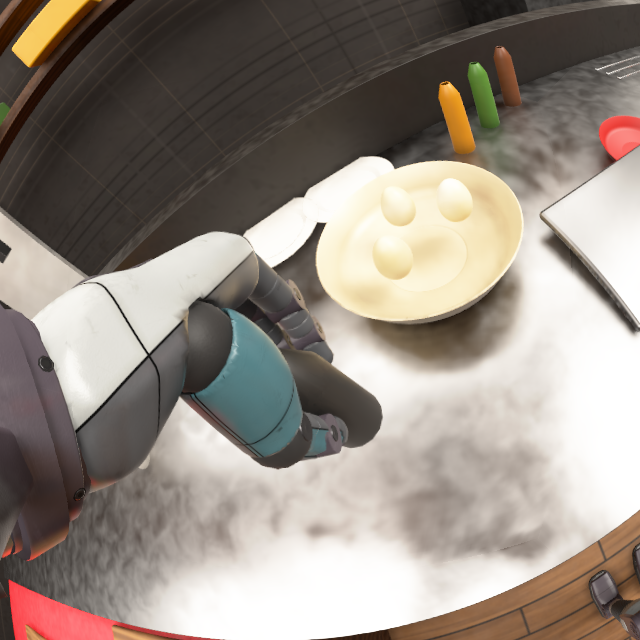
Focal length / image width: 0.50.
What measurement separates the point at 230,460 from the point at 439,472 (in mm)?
373

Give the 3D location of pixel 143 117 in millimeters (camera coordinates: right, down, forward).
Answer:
(-934, -1072, 1294)

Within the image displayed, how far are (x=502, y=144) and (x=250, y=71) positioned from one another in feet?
4.44

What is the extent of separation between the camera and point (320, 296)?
0.65 m

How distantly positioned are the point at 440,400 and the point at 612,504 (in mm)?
291

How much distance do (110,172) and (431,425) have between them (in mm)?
1969

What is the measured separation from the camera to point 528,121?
60.4 centimetres

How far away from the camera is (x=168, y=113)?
132.8cm

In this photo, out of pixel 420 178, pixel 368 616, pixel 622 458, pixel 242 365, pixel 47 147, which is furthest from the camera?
pixel 47 147

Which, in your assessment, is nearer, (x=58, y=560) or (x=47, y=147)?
(x=58, y=560)

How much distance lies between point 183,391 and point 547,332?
1.547 ft

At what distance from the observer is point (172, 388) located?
8.0cm

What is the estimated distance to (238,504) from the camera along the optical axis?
0.49m

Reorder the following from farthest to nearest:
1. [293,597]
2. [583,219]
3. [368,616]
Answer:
1. [583,219]
2. [293,597]
3. [368,616]

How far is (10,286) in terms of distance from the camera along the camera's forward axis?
63.31 inches

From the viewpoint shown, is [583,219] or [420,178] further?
[420,178]

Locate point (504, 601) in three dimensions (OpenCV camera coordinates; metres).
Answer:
(0.693, 1.057, 0.737)

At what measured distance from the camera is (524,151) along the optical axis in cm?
56.5

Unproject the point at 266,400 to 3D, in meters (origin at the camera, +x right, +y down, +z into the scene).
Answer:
(-0.018, 0.027, 0.105)

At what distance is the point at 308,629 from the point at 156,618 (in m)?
0.39

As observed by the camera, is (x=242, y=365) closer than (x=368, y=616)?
Yes

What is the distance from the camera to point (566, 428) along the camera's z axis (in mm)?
312

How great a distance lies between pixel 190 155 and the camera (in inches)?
60.79
